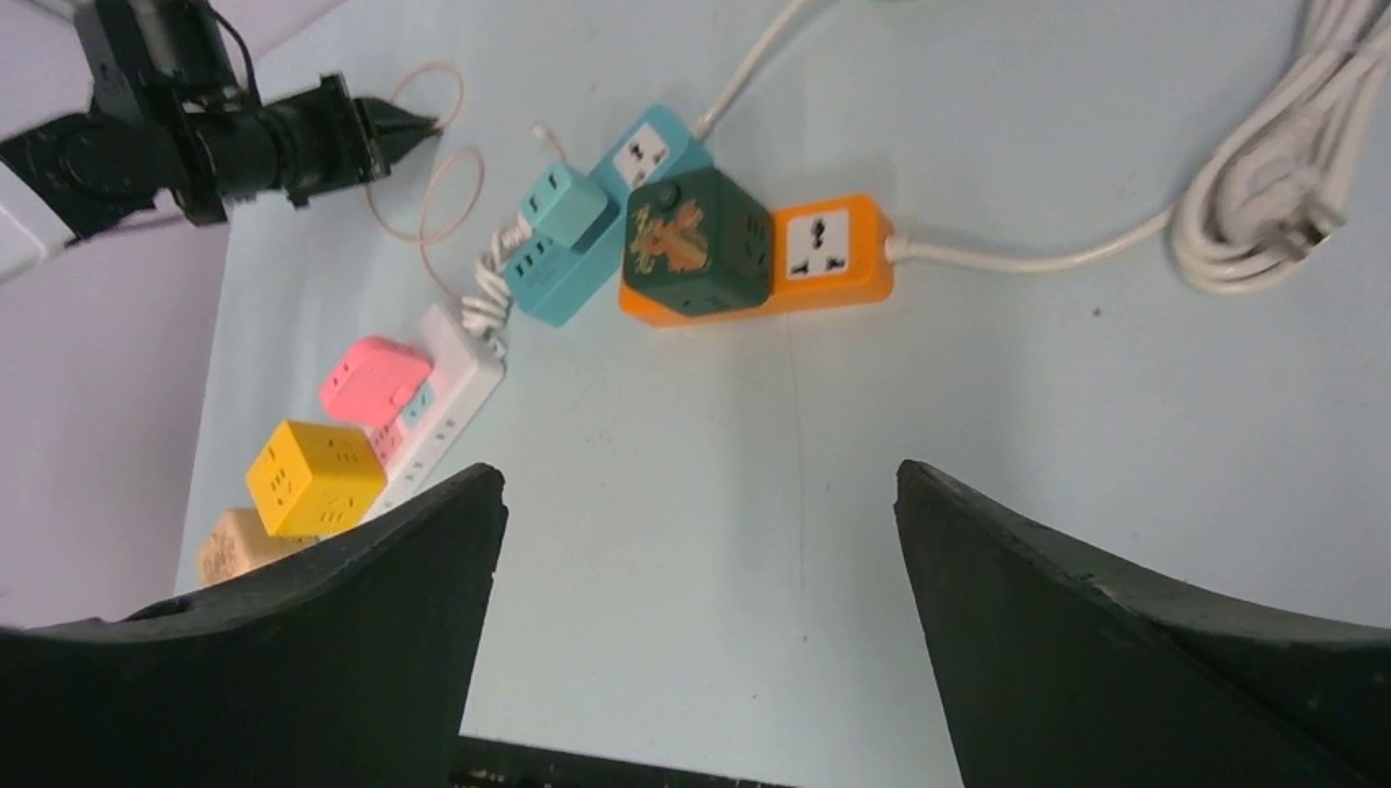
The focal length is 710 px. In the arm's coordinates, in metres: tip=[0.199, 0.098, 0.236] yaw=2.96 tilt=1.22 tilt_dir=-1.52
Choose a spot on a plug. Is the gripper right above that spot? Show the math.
Plug: pixel (558, 274)
Going straight down, the gripper lands at: (954, 538)
Gap right in the image ≈ -0.227 m
Gap up in the image ≈ 0.174 m
Image right, in the arm's axes = (cos(yaw), sin(yaw)) = (cos(2.96), sin(2.96)) = (-0.984, 0.181)
Image up, in the arm's axes = (-sin(yaw), cos(yaw)) = (-0.181, -0.984)
Move = gap right × image right + gap up × image up = -0.227 × (-0.984, 0.181) + 0.174 × (-0.181, -0.984) = (0.192, -0.212) m
New position = tip + move = (0.199, 0.098) + (0.192, -0.212) = (0.391, -0.114) m
Distance to move = √(0.192² + (-0.212)²) = 0.286 m
Lined up (within 0.02 m)? 0.286 ≥ 0.02, so no
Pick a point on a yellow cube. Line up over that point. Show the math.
Yellow cube: pixel (315, 476)
Going straight down, the gripper lands at: (954, 538)
Gap right in the image ≈ -0.384 m
Gap up in the image ≈ 0.046 m
Image right, in the arm's axes = (cos(yaw), sin(yaw)) = (cos(2.96), sin(2.96)) = (-0.984, 0.181)
Image up, in the arm's axes = (-sin(yaw), cos(yaw)) = (-0.181, -0.984)
Move = gap right × image right + gap up × image up = -0.384 × (-0.984, 0.181) + 0.046 × (-0.181, -0.984) = (0.370, -0.115) m
New position = tip + move = (0.199, 0.098) + (0.370, -0.115) = (0.569, -0.017) m
Distance to move = √(0.370² + (-0.115)²) = 0.387 m
Lined up to begin with (within 0.02 m)? 0.387 ≥ 0.02, so no
